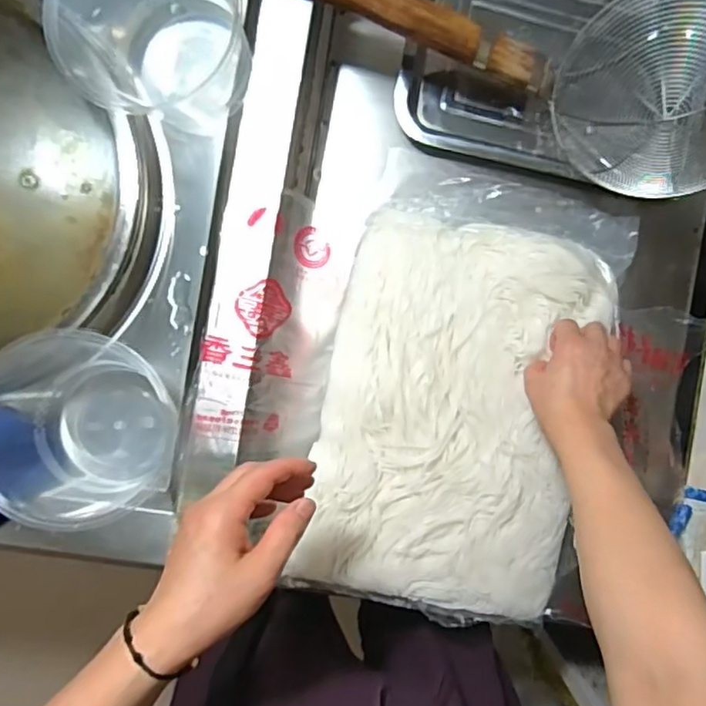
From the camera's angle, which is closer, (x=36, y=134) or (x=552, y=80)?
(x=36, y=134)

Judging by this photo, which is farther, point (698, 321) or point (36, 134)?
point (698, 321)

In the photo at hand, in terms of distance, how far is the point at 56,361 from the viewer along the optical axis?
0.511m

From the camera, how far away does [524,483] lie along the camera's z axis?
1.780 feet

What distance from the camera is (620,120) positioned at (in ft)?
1.924

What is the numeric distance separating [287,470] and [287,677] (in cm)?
19.2

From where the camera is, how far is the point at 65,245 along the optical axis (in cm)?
51.4

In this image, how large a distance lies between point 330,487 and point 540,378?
22.0 centimetres

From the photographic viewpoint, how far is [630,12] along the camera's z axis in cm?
55.1

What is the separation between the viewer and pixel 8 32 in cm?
51.4

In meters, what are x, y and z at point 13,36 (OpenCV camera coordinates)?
(-0.245, -0.233, 0.514)

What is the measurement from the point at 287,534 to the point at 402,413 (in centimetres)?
21.3

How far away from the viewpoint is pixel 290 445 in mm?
586

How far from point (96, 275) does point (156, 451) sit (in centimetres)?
14.8

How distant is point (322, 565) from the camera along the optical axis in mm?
555

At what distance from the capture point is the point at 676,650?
282 mm

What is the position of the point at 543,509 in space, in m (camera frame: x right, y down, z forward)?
(0.187, 0.154, 0.544)

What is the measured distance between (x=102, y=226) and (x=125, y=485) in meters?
0.208

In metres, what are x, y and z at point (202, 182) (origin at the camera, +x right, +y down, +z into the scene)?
(-0.125, -0.147, 0.564)

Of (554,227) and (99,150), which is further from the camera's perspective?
(554,227)

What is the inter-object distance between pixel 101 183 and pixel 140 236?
0.045 m
